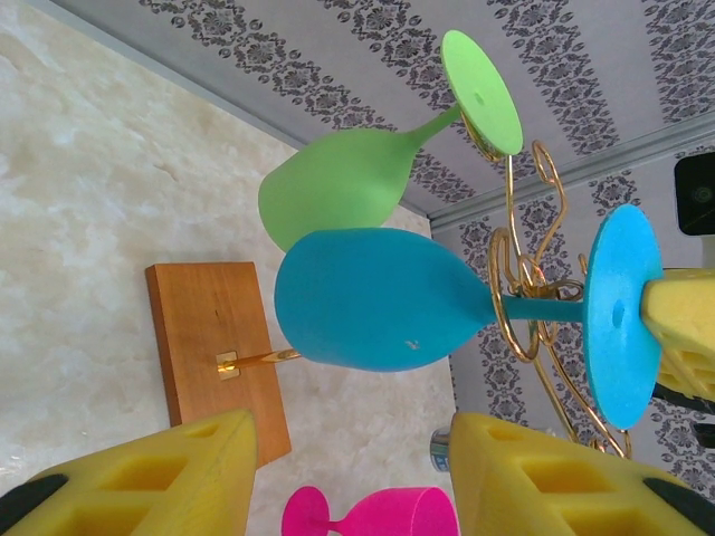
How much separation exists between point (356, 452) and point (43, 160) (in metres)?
0.482

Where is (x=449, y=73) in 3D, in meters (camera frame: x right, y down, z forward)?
(0.048, -0.096, 0.212)

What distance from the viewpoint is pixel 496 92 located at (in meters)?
0.252

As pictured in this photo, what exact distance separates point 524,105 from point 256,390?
55.3 cm

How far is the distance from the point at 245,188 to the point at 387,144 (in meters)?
0.321

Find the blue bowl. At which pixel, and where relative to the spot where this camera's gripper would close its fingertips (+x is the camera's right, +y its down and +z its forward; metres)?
(373, 299), offset (0.010, -0.021, 0.111)

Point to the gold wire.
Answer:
(516, 279)

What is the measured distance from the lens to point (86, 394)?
34.9 cm

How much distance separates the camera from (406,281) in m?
0.199

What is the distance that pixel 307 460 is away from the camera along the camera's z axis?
1.683ft

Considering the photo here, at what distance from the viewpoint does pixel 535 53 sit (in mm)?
556

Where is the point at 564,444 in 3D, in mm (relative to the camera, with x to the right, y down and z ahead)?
(36, 29, 74)

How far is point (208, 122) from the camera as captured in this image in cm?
52.1

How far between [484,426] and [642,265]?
11.6cm

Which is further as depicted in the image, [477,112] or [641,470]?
[477,112]

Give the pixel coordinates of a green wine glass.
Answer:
(336, 179)

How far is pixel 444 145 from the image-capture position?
743 mm

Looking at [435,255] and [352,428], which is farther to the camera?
[352,428]

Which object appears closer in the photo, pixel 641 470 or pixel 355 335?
pixel 641 470

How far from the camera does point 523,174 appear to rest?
2.817 ft
